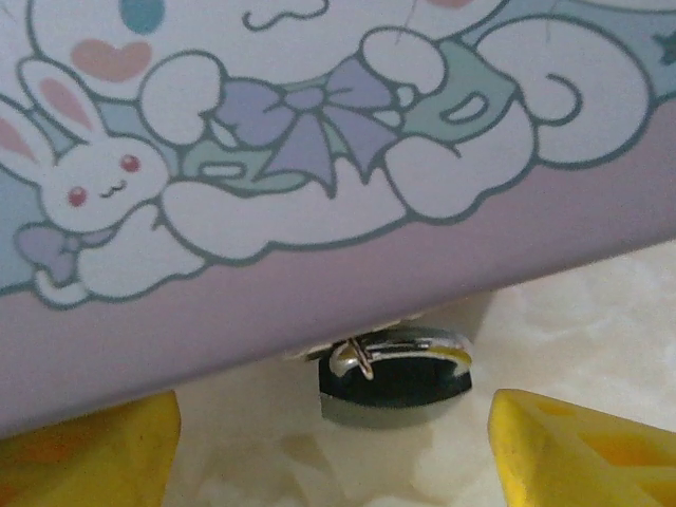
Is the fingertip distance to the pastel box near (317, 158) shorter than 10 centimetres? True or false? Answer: true
